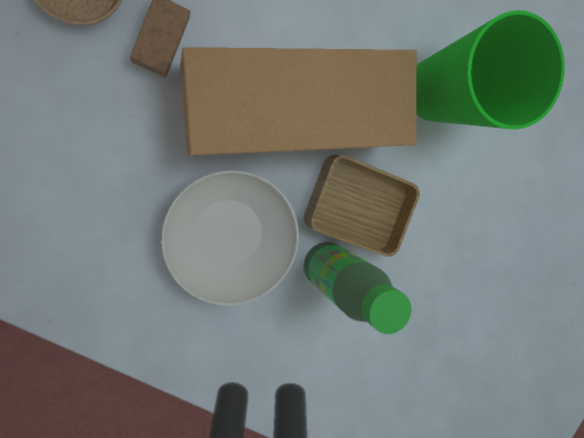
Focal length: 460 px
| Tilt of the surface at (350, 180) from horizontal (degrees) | 0 |
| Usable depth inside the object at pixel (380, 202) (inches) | 0.8 |
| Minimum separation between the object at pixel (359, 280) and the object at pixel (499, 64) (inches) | 5.1 |
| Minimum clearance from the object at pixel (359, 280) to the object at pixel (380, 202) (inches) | 0.2 |
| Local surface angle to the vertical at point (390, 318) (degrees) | 90 |
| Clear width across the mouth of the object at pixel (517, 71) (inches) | 3.0 |
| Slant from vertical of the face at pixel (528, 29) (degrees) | 6 |
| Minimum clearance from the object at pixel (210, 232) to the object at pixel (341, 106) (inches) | 0.5 |
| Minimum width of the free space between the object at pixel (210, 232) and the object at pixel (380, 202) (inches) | 0.6 |
